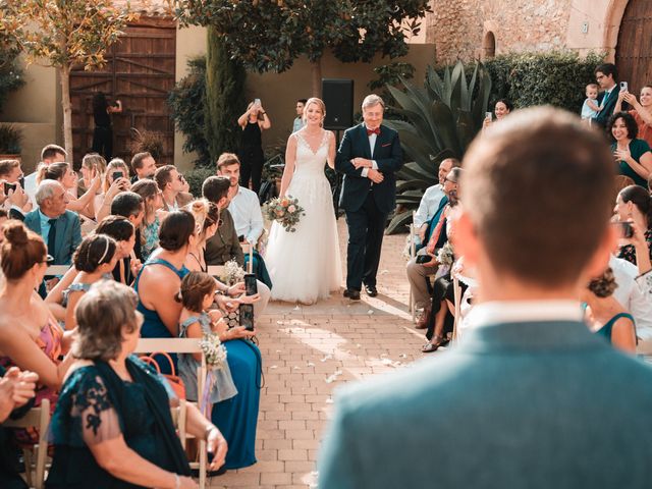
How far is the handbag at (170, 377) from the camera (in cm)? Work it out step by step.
Edge pixels: (142, 354), (184, 398)
Actual span ~ 29.9 cm
Span in pixels = sqrt((184 - 142)**2 + (398 - 354)**2) = 61 px
Focal length ~ 880 px
Distance = focal length * actual span / span in pixels = 880 * 29.9 / 61 = 431.3 cm
